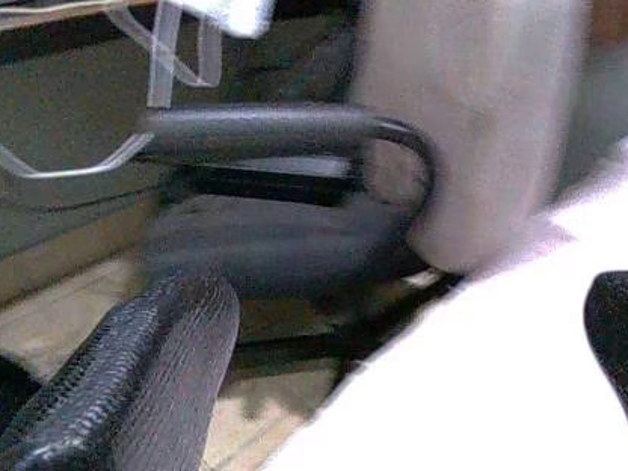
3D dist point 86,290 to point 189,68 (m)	0.746
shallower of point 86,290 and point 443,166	point 443,166
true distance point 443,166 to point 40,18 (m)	0.426
